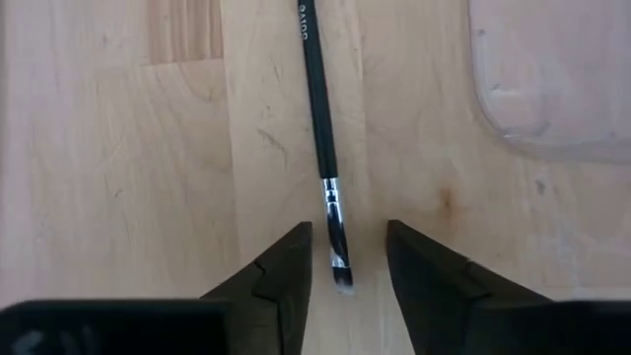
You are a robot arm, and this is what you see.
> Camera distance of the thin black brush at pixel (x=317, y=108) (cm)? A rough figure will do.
10
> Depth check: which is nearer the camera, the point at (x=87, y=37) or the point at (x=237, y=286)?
point at (x=237, y=286)
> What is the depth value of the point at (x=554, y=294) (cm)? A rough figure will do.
10
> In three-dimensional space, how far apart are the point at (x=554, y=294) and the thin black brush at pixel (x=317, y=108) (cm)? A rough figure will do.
10
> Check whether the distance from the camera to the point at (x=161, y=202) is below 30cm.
yep
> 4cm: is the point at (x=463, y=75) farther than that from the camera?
yep
